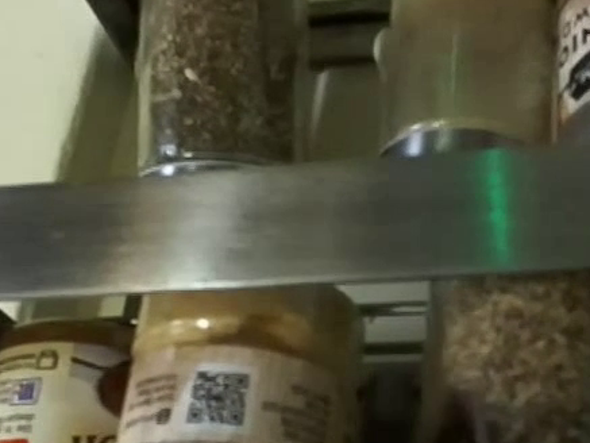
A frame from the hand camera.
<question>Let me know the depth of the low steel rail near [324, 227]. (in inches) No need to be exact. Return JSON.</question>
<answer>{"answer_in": 7}</answer>
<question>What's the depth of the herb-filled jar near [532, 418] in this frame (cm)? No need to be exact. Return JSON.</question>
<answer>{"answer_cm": 15}</answer>
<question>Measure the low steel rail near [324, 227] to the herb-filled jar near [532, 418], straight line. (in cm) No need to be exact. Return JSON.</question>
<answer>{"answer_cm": 5}</answer>
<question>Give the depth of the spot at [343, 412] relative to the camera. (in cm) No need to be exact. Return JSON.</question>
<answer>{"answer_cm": 18}</answer>
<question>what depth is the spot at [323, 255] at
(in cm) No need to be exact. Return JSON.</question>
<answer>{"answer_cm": 17}</answer>
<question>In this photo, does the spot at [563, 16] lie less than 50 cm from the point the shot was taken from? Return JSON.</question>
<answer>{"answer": true}</answer>
